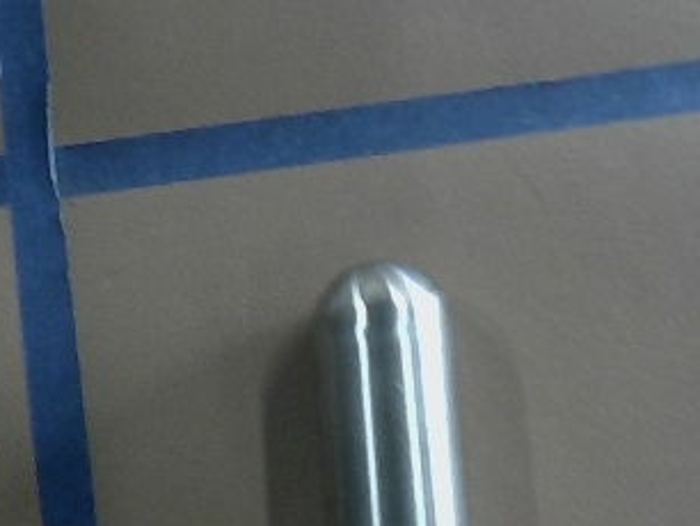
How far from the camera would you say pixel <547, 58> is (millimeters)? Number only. 198
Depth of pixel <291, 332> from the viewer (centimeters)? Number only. 19.5
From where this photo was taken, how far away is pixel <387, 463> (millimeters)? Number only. 188
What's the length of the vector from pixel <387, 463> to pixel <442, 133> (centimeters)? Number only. 6.1
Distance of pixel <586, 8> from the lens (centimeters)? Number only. 19.8
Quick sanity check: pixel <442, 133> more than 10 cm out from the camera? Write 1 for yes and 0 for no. 1
